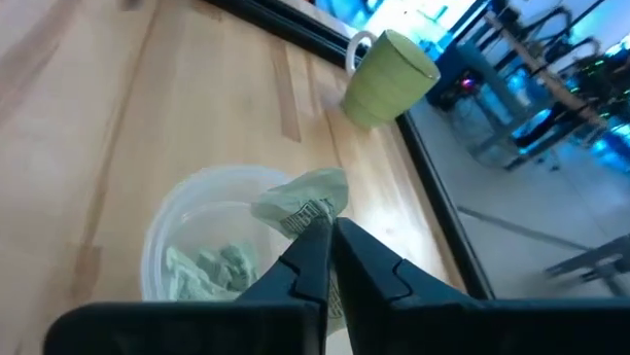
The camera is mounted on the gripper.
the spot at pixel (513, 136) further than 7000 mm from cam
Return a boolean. False
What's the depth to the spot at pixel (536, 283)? 2293 mm
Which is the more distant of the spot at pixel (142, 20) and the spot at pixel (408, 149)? The spot at pixel (408, 149)
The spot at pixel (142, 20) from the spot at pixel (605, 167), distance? 4963 mm
